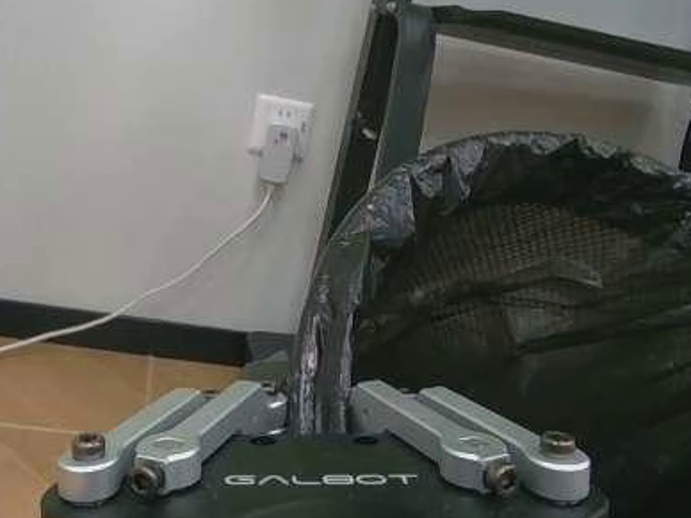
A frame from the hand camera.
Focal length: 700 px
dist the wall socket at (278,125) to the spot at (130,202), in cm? Taking depth into account, the wall socket at (278,125) and the spot at (130,202) are 24.9 cm apart.
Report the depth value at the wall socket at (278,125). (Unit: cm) The camera sees the wall socket at (278,125) at a depth of 100.1 cm.
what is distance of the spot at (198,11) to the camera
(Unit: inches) The spot at (198,11) appears at a camera distance of 37.3 in.
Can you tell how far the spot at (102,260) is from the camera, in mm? The camera sees the spot at (102,260) at a depth of 1034 mm.
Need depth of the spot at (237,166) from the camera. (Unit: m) From the viewpoint of this photo, the spot at (237,166) is 1.031 m away.
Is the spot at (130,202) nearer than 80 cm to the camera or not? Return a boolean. false
